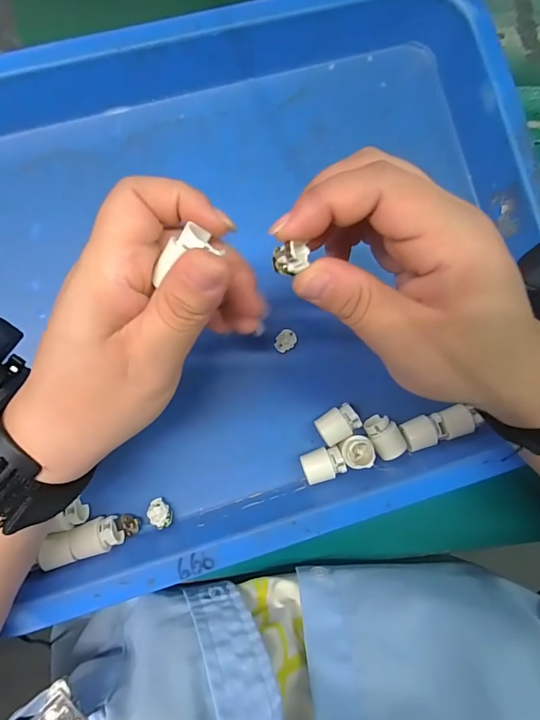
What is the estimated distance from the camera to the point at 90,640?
30.8 centimetres

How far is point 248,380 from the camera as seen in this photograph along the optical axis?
289 mm

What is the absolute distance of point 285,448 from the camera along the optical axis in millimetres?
289

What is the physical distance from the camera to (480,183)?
30.8 cm

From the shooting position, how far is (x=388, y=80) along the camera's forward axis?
0.32m

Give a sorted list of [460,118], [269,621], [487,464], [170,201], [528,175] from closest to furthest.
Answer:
[170,201], [269,621], [487,464], [528,175], [460,118]

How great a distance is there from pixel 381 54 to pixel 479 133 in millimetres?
99

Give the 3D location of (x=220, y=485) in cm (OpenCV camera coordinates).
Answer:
(-3.4, 8.6, 28.3)

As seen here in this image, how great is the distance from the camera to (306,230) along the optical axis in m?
0.15

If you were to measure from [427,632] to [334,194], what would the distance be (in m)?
0.21

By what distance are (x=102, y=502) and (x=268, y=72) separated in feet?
1.07

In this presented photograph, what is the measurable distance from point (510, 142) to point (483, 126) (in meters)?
0.03

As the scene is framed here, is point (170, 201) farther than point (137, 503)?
No

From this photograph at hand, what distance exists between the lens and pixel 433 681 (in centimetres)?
18.4

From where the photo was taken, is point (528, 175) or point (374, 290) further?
point (528, 175)

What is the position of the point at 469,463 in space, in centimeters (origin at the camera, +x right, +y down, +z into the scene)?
(12.3, 6.4, 25.4)

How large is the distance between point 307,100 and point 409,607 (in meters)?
0.34

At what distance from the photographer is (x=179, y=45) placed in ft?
0.91

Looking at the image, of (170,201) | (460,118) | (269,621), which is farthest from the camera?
(460,118)

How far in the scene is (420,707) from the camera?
0.18 metres

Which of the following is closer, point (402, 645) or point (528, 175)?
point (402, 645)

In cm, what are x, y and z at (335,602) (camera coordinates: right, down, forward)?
(3.6, 13.4, 22.7)

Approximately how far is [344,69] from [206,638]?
387mm
